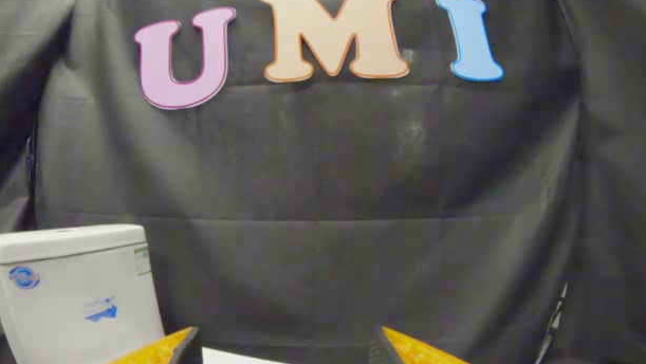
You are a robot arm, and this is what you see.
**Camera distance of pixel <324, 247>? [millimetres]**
825 mm

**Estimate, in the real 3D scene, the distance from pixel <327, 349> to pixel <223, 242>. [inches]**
16.9 in

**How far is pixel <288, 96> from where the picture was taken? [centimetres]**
79.7 cm

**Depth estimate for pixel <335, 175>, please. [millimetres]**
815 mm

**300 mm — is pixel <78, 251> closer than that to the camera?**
No

